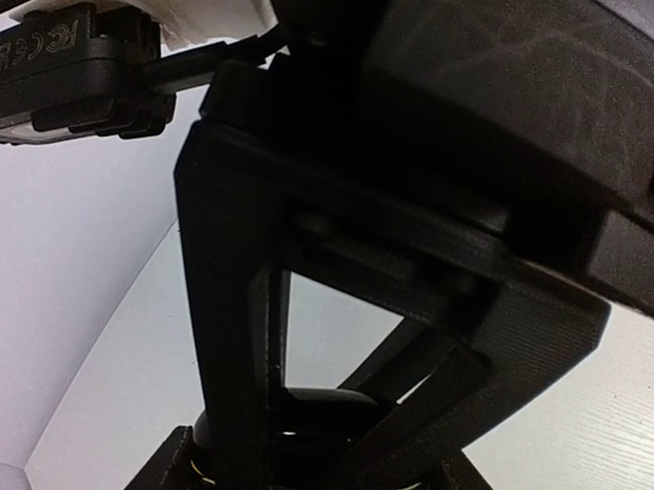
For the spot at (61, 190) and the black charging case located at (334, 420), which is farther from the camera?
=> The spot at (61, 190).
Distance of the spot at (51, 219) from the lens?
=> 0.478 m.
Which is at less depth: the spot at (503, 410) or the spot at (137, 312)?
=> The spot at (503, 410).
Who is nearer to the camera, the spot at (78, 252) or the spot at (353, 255)?
=> The spot at (353, 255).
Under 0.23 m from the camera, the spot at (182, 295)? True or false?
=> False.
What is the direct line distance between the spot at (51, 219) and the black charging case located at (334, 420)?
=> 0.553 m.
